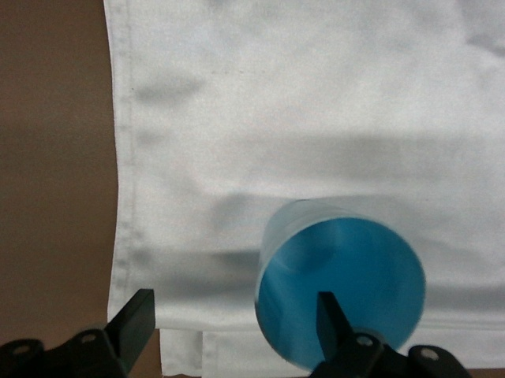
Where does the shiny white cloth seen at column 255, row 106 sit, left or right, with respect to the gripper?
Confirmed: right.
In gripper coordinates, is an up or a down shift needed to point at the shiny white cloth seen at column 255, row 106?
Shift up.
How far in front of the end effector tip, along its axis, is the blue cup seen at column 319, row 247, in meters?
I'd say 0.051 meters.
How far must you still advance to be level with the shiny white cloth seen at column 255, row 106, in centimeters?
4.3 centimeters ahead.
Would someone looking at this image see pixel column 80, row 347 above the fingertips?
No.
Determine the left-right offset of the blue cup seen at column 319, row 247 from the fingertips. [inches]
Approximately 2.2 inches right.
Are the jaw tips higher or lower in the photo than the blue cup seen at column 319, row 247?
The jaw tips are lower in the photo.
